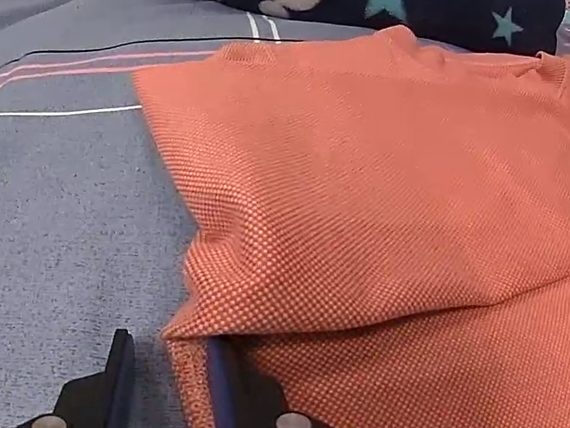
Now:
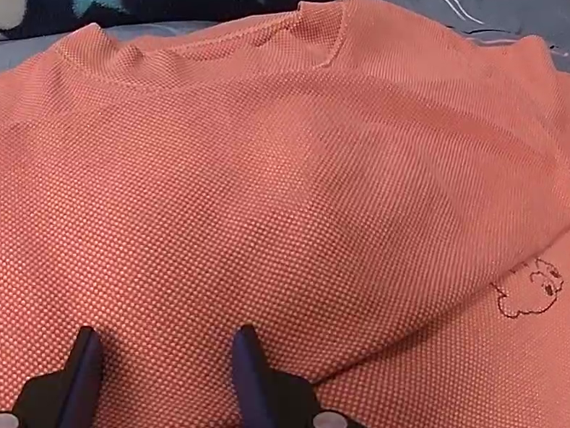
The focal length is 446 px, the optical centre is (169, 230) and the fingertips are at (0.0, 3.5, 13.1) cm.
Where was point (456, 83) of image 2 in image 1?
out of view
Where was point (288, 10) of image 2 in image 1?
[525, 54]
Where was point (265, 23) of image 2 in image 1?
[518, 61]
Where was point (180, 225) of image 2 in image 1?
[500, 176]
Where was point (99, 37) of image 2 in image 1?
[410, 37]
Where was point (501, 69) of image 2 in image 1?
out of view
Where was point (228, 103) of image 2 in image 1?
[511, 107]
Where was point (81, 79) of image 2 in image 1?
[409, 62]
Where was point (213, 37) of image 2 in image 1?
[486, 61]
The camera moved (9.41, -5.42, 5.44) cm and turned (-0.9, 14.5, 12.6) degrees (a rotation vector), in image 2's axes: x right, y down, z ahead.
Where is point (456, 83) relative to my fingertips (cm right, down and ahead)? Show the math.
In image 1: out of view, so can't triangulate
Depth by eye ≈ 20.0 cm
Right of the camera ≈ 15.9 cm
Down from the camera ≈ -8.1 cm
From the fingertips = (right, down, depth) − fingertips = (15.9, -8.1, 20.0) − (0.0, 3.5, 13.1) = (15.9, -11.6, 6.9) cm
If I closed now, would that point be between the fingertips? no
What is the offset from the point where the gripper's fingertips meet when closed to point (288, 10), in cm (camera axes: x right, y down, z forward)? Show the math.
In image 1: (525, 54)
Lens distortion: too large to triangulate
Depth by eye ≈ 22.8 cm
Right of the camera ≈ 6.9 cm
Down from the camera ≈ -12.6 cm
From the fingertips = (right, down, depth) − fingertips = (6.9, -12.6, 22.8) − (0.0, 3.5, 13.1) = (6.9, -16.1, 9.7) cm
If I closed now, would that point be between the fingertips? no
